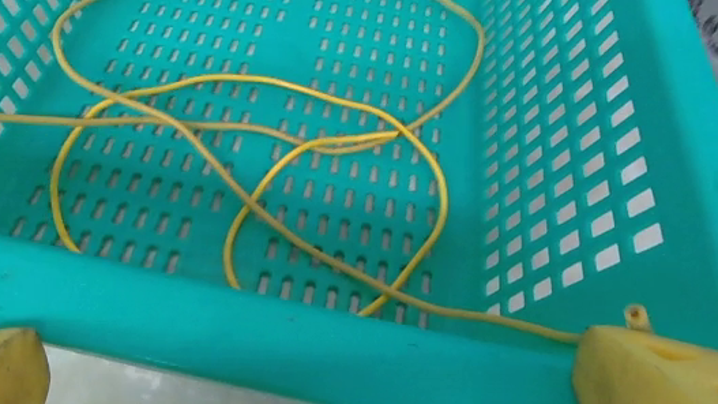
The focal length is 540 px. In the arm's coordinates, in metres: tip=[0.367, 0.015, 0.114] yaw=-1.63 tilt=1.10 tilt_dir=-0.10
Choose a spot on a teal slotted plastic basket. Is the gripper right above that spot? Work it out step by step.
Teal slotted plastic basket: pixel (215, 326)
Spot straight below the gripper: (311, 362)
Error right in the picture ≈ -0.017 m
Error up in the picture ≈ 0.005 m
Picture right, in the arm's axes = (cos(yaw), sin(yaw)) = (cos(-1.63), sin(-1.63)) = (-0.059, -0.998)
Picture up, in the arm's axes = (-sin(yaw), cos(yaw)) = (0.998, -0.059)
Move = error right × picture right + error up × picture up = -0.017 × (-0.059, -0.998) + 0.005 × (0.998, -0.059) = (0.006, 0.017) m
Goal = tip + move = (0.367, 0.015) + (0.006, 0.017) = (0.373, 0.032) m
Distance to move = √(0.006² + 0.017²) = 0.018 m
Lined up (within 0.02 m)? 0.018 < 0.02, so yes
